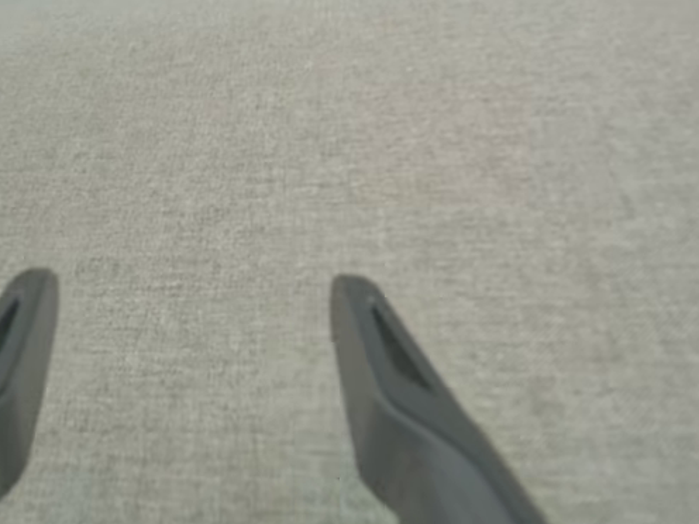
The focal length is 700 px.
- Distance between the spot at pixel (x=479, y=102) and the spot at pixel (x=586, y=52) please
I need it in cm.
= 4.2
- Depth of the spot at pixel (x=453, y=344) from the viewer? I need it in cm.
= 15.4
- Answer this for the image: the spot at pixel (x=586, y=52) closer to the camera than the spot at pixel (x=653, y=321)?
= no
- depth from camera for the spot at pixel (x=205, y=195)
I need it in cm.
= 19.3
